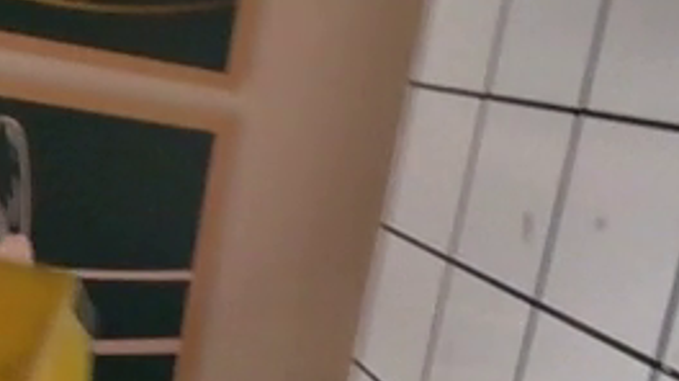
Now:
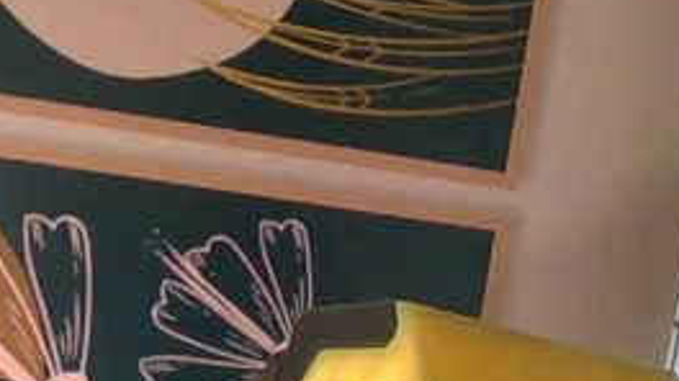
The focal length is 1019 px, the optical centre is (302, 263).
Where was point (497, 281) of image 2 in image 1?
[217, 185]
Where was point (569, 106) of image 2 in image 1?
[290, 9]
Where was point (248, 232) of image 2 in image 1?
out of view
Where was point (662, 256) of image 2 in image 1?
[374, 160]
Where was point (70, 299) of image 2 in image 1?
out of view
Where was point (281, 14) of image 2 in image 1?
out of view
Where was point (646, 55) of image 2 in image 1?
out of view
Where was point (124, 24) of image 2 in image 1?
out of view
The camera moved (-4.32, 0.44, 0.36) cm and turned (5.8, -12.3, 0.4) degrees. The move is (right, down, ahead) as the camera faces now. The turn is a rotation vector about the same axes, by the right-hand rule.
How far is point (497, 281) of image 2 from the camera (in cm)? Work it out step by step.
Match in image 1: (217, 185)
Lens distortion: small
With the camera's turn undone = (217, 185) rotated by (-5.8, 12.3, -0.4) degrees = (437, 288)
Parallax in x = 437 − 497 = -60 px
Pixels from centre = 437 − 302 = 135 px
Depth = (focal length × move right − pixels from centre × move ahead) / parallax = (1019 × (-4.32) − 135 × 0.36) / (-60) = (-4402.08 − 48.6) / (-60) = -4450.68 / (-60) = 74.2 cm
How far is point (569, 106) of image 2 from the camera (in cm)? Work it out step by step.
Match in image 1: (290, 9)
Lens distortion: small
With the camera's turn undone = (290, 9) rotated by (-5.8, 12.3, -0.4) degrees = (508, 112)
Parallax in x = 508 − 569 = -61 px
Pixels from centre = 508 − 302 = 206 px
Depth = (focal length × move right − pixels from centre × move ahead) / parallax = (1019 × (-4.32) − 206 × 0.36) / (-61) = (-4402.08 − 74.16) / (-61) = -4476.24 / (-61) = 73.4 cm
